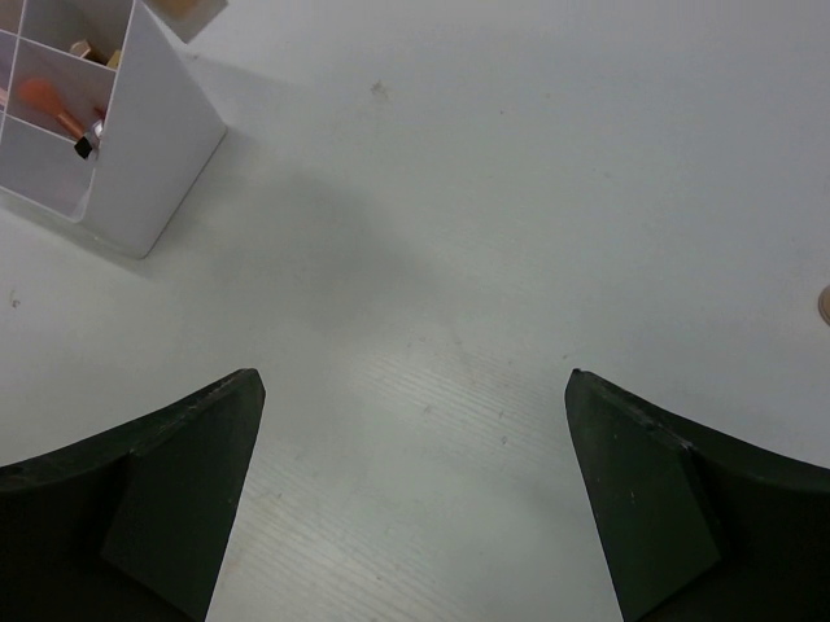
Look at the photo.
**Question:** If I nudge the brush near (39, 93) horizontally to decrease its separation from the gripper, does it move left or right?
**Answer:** Right

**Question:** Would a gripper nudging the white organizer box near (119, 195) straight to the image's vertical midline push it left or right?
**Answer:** Right

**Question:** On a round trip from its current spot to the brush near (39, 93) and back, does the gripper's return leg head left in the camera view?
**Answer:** No

